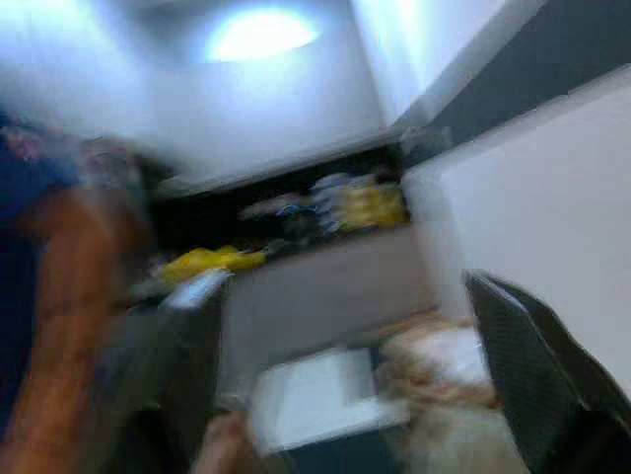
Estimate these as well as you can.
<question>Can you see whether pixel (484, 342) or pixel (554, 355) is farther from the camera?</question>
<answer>Pixel (484, 342)</answer>
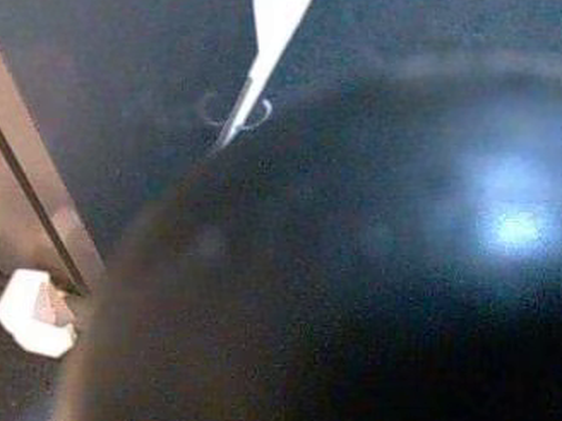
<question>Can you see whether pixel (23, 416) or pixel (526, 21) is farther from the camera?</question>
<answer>Pixel (526, 21)</answer>
